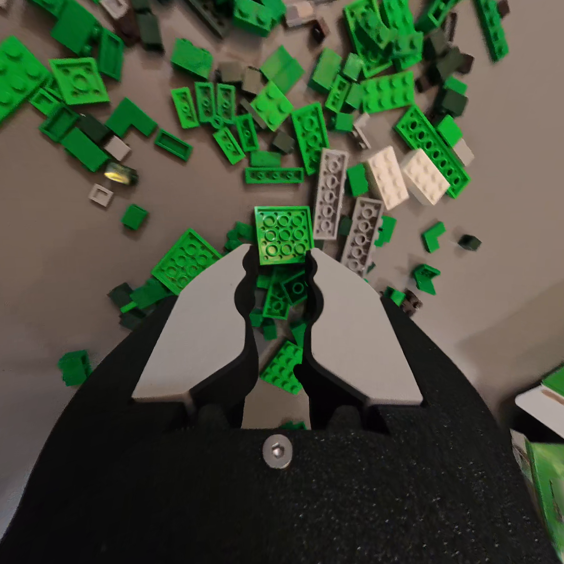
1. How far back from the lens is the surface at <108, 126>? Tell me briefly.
Maybe 114 millimetres.
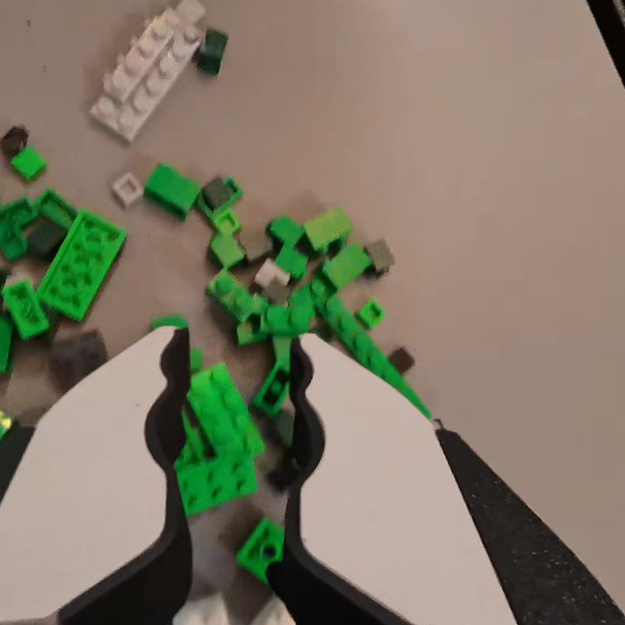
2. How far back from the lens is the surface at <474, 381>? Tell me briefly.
Maybe 196 millimetres.
